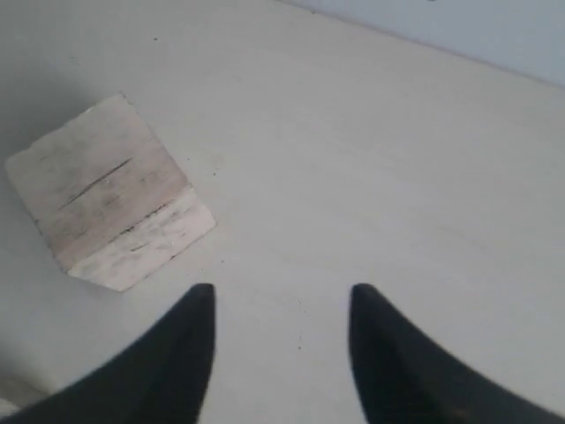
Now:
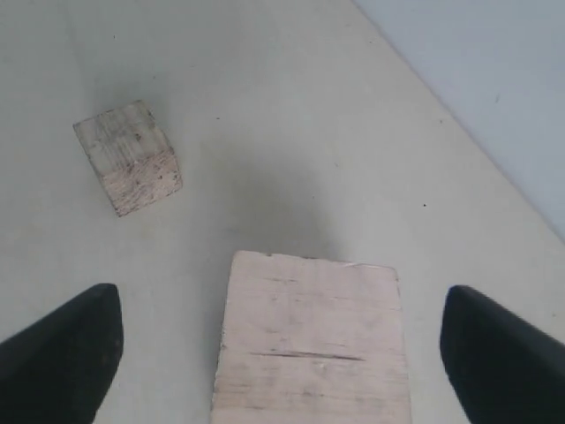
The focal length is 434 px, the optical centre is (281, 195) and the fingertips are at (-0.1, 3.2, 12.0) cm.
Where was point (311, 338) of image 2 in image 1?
[91, 172]
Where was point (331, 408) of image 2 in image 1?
[128, 198]
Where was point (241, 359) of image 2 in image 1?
[53, 218]
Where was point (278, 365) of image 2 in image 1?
[79, 202]
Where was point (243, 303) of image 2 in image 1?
[31, 188]
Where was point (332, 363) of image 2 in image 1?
[113, 175]
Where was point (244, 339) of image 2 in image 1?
[47, 206]
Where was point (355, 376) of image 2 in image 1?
[132, 170]
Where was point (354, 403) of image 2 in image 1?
[139, 184]
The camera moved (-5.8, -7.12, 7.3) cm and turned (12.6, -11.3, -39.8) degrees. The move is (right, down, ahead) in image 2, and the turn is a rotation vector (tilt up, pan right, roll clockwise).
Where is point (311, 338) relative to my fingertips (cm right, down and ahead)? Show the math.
Same point in image 1: (91, 172)
Lens distortion: small
With the camera's turn undone = (91, 172) rotated by (-12.6, 11.3, 39.8) degrees = (205, 178)
Disparity in y = 178 - 338 = -160 px
Pixels from centre = 178 - 195 = -17 px
Depth = (focal length * move down - pixels from centre * move ahead) / disparity = (434 * (-7.12) - (-17) * 7.3) / (-160) = (-3090.08 - (-124.1)) / (-160) = -2965.98 / (-160) = 18.5 cm
Right of the camera = (x - centre x) * depth / focal length = (311 - 281) * 18.5 / 434 = 1.3 cm
Down from the camera = (y - centre y) * depth / focal length = (338 - 195) * 18.5 / 434 = 6.1 cm
From the fingertips = (right, down, depth) - fingertips = (1.3, 6.1, 18.5) - (-0.1, 3.2, 12.0) = (1.4, 2.9, 6.5) cm
Between the fingers? no
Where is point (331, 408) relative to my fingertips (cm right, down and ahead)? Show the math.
Same point in image 1: (128, 198)
Lens distortion: small
With the camera's turn undone = (128, 198) rotated by (-12.6, 11.3, 39.8) degrees = (213, 218)
Disparity in y = 218 - 408 = -190 px
Pixels from centre = 218 - 195 = 23 px
Depth = (focal length * move down - pixels from centre * move ahead) / disparity = (434 * (-7.12) - 23 * 7.3) / (-190) = (-3090.08 - 167.9) / (-190) = -3257.98 / (-190) = 17.1 cm
Right of the camera = (x - centre x) * depth / focal length = (331 - 281) * 17.1 / 434 = 2.0 cm
Down from the camera = (y - centre y) * depth / focal length = (408 - 195) * 17.1 / 434 = 8.4 cm
From the fingertips = (right, down, depth) - fingertips = (2.0, 8.4, 17.1) - (-0.1, 3.2, 12.0) = (2.1, 5.2, 5.1) cm
Between the fingers? no
